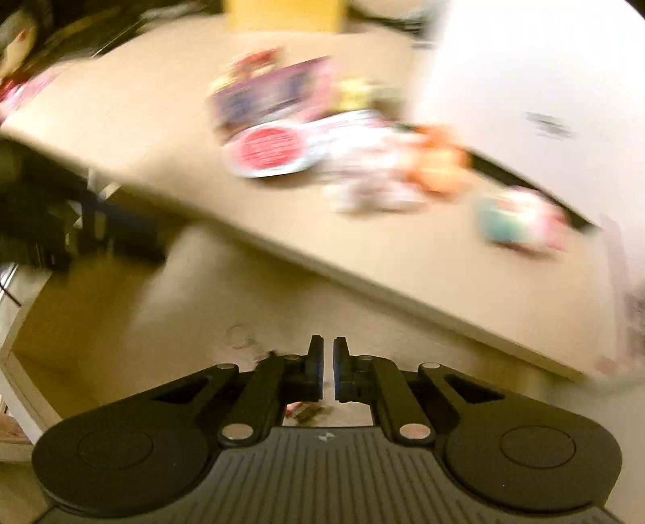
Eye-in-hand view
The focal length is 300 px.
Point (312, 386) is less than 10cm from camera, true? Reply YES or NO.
YES.
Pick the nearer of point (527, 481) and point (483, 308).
Point (527, 481).
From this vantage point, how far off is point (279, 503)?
3.8cm.
